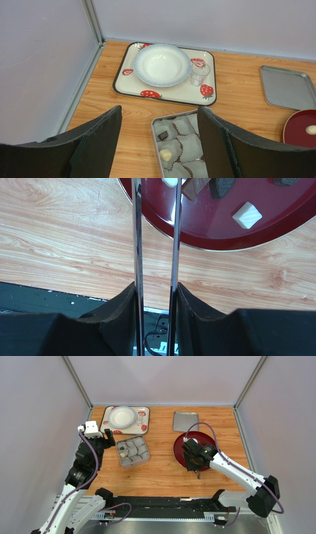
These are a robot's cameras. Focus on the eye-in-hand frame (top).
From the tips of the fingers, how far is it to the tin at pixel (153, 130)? Approximately 11.7 inches
